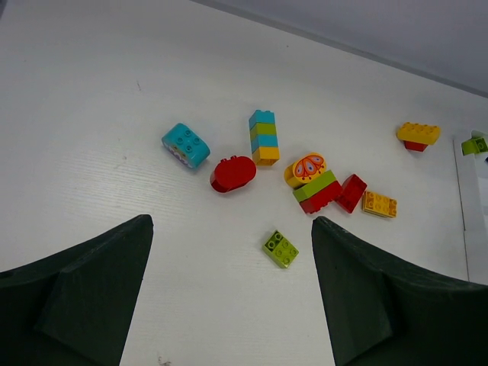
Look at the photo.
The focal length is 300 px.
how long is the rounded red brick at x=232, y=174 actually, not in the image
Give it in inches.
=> 2.6 inches
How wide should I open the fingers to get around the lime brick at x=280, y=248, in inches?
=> 1.8 inches
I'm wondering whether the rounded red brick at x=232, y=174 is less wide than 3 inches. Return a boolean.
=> true
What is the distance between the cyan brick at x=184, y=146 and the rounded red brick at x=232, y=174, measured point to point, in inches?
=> 3.0 inches
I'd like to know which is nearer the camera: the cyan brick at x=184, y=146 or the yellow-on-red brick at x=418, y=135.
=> the cyan brick
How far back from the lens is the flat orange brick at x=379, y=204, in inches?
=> 19.4 inches
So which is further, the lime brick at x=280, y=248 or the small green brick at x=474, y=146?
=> the small green brick
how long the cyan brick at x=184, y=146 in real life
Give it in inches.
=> 2.5 inches
